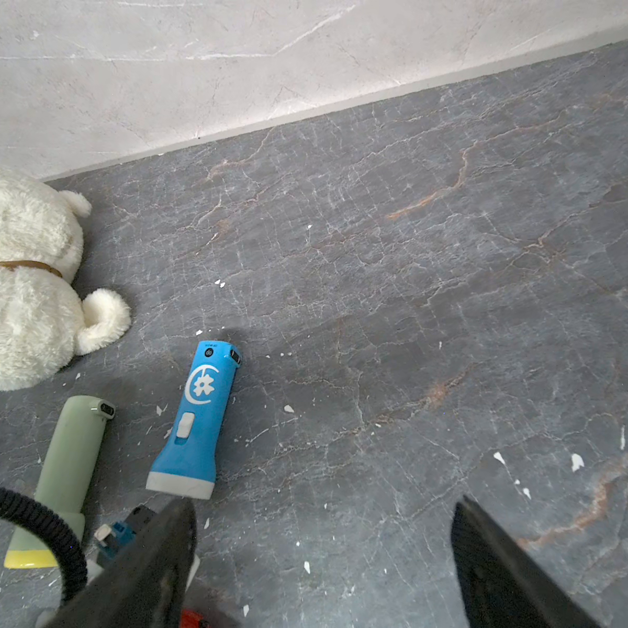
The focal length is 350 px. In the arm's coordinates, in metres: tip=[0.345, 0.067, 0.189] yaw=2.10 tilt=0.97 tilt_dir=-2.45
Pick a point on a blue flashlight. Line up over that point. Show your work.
Blue flashlight: pixel (183, 472)
Spot straight below the gripper: (385, 515)
Offset right in the picture ~ -0.138 m
Offset up in the picture ~ 0.024 m
Picture right, in the arm's axes = (cos(yaw), sin(yaw)) = (cos(2.10), sin(2.10)) = (-0.505, 0.863)
Picture up, in the arm's axes = (-sin(yaw), cos(yaw)) = (-0.863, -0.505)
Move = offset right * picture right + offset up * picture up = -0.138 * (-0.505, 0.863) + 0.024 * (-0.863, -0.505) = (0.049, -0.131) m
Goal = tip + move = (0.345, 0.067) + (0.049, -0.131) = (0.394, -0.064) m
Distance to move = sqrt(0.049**2 + (-0.131)**2) = 0.140 m
Lined up before the move (within 0.02 m)? 0.140 >= 0.02, so no
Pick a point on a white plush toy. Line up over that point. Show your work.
White plush toy: pixel (8, 323)
Spot straight below the gripper: (385, 515)
Offset right in the picture ~ -0.306 m
Offset up in the picture ~ 0.132 m
Picture right, in the arm's axes = (cos(yaw), sin(yaw)) = (cos(2.10), sin(2.10)) = (-0.505, 0.863)
Picture up, in the arm's axes = (-sin(yaw), cos(yaw)) = (-0.863, -0.505)
Move = offset right * picture right + offset up * picture up = -0.306 * (-0.505, 0.863) + 0.132 * (-0.863, -0.505) = (0.041, -0.331) m
Goal = tip + move = (0.345, 0.067) + (0.041, -0.331) = (0.386, -0.264) m
Distance to move = sqrt(0.041**2 + (-0.331)**2) = 0.334 m
Lined up before the move (within 0.02 m)? 0.334 >= 0.02, so no
